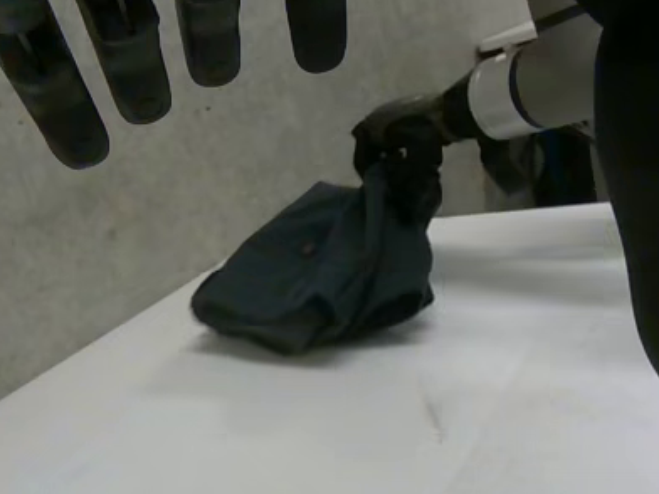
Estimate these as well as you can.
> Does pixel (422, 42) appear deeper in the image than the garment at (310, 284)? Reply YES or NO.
YES
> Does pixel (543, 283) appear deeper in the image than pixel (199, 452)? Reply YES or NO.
YES
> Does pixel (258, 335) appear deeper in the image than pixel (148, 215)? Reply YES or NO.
NO
